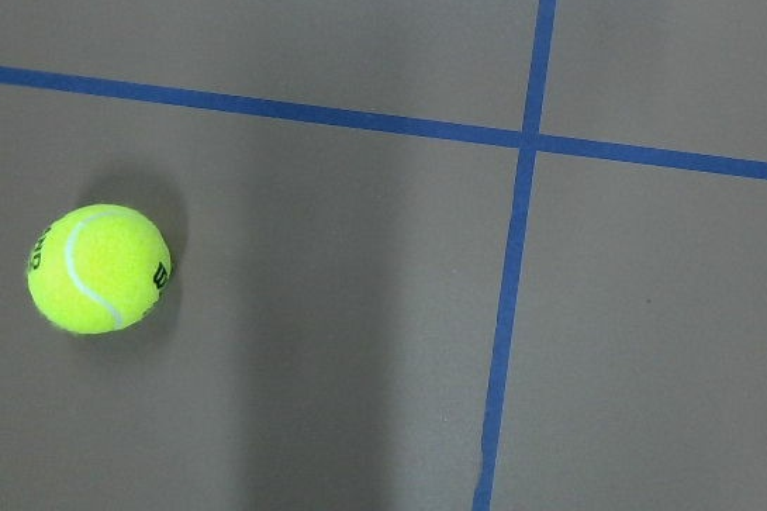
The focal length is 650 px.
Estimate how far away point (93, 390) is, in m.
0.39
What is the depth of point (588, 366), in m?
0.38
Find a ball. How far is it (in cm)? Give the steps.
Location: (99, 270)
Edge pixels: (70, 212), (126, 326)
Span in pixels = √((126 - 70)² + (326 - 212)²) = 127 px
True span ≈ 6.5 cm
Depth = focal length × true span / span in pixels = 650 × 6.5 / 127 = 33.3 cm
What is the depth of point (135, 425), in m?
0.38
